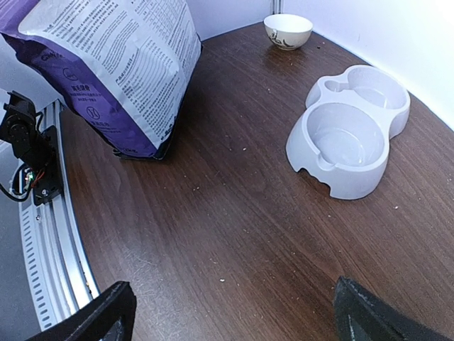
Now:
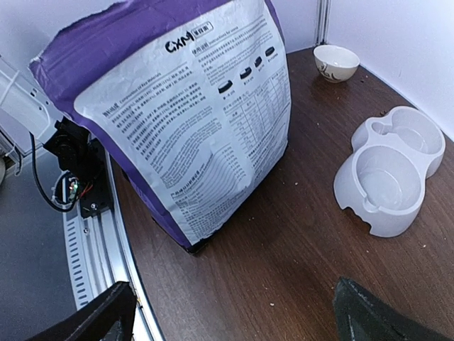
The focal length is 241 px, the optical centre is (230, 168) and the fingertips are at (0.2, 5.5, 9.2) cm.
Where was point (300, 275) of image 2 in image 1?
[252, 247]
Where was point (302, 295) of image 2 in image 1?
[256, 268]
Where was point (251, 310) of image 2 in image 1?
[199, 287]
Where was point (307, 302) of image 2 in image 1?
[262, 276]
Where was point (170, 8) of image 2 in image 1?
out of view
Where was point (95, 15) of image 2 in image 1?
out of view
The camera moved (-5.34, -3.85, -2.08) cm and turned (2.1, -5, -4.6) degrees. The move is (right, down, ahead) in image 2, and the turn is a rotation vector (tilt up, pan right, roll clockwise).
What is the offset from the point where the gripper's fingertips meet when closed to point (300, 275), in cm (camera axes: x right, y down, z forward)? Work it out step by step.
Same point in image 1: (252, 247)
Lens distortion: too large to triangulate
Depth: about 30.2 cm
Right of the camera: about 9.7 cm
Down from the camera: about 14.8 cm
Offset = (right, down, depth) - fingertips = (9.7, 14.8, 30.2) - (0.2, 5.5, 9.2) = (9.5, 9.3, 21.0) cm
Is that point where the fingertips would close? no
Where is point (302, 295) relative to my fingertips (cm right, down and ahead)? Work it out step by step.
Same point in image 1: (256, 268)
Lens distortion: too large to triangulate
Depth: about 28.6 cm
Right of the camera: about 9.7 cm
Down from the camera: about 17.1 cm
Offset = (right, down, depth) - fingertips = (9.7, 17.1, 28.6) - (0.2, 5.5, 9.2) = (9.5, 11.6, 19.4) cm
Is that point where the fingertips would close? no
